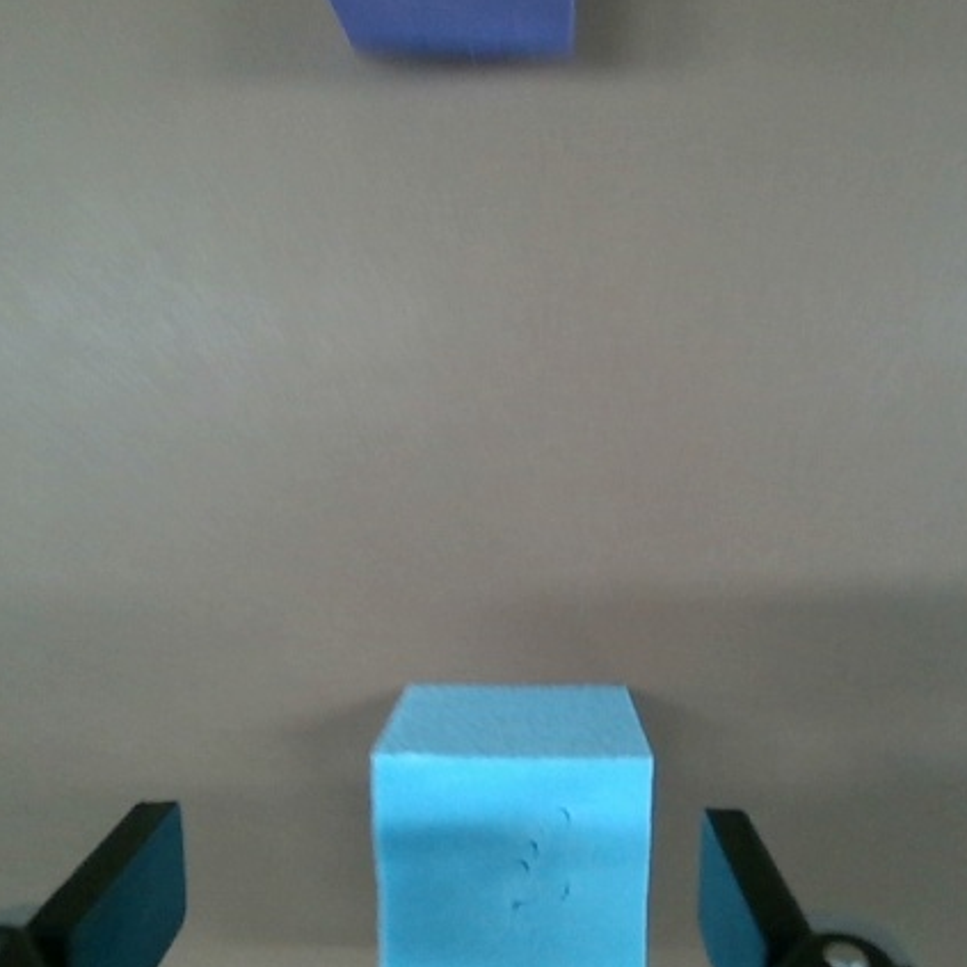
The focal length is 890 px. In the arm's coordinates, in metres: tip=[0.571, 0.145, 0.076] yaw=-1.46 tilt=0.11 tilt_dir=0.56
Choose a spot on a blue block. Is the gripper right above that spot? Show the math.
Blue block: at (510, 789)
Spot straight below the gripper: (460, 791)
Offset right in the image ≈ 0.010 m
Offset up in the image ≈ 0.000 m
Image right, in the arm's axes = (cos(yaw), sin(yaw)) = (cos(-1.46), sin(-1.46)) = (0.111, -0.994)
Image up, in the arm's axes = (-sin(yaw), cos(yaw)) = (0.994, 0.111)
Move = offset right × image right + offset up × image up = 0.010 × (0.111, -0.994) + 0.000 × (0.994, 0.111) = (0.001, -0.010) m
Target = tip + move = (0.571, 0.145) + (0.001, -0.010) = (0.572, 0.135) m
Distance to move = √(0.001² + (-0.010)²) = 0.010 m
Lined up (within 0.02 m)? 0.010 < 0.02, so yes
